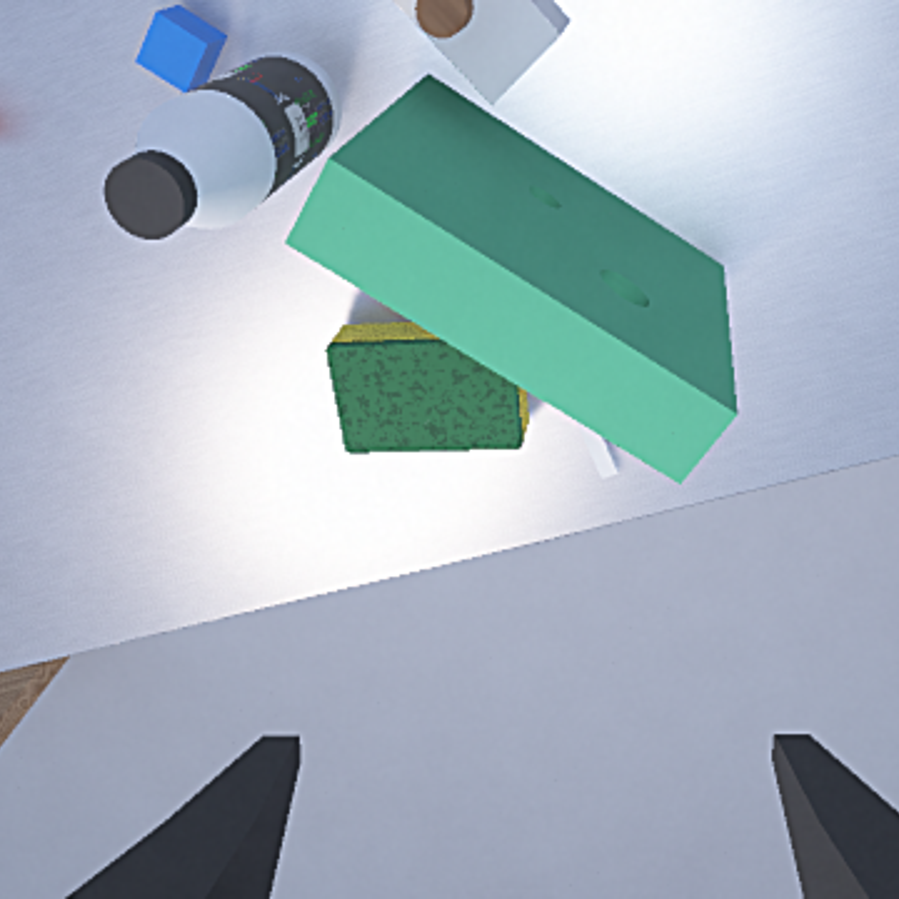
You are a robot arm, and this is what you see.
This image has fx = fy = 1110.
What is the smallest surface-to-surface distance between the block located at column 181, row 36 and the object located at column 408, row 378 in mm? Around 138 millimeters.
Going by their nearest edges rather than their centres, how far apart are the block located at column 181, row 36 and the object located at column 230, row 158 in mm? Around 14 millimeters.
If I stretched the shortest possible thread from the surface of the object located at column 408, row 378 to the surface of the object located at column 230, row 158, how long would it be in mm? Around 89 millimeters.
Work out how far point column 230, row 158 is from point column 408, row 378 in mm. Around 174 millimeters.
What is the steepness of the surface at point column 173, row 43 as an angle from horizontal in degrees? Around 1 deg.
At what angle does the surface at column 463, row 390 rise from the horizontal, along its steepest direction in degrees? Around 0 deg.
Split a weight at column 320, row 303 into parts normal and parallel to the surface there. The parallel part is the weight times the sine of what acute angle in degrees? Around 0 deg.
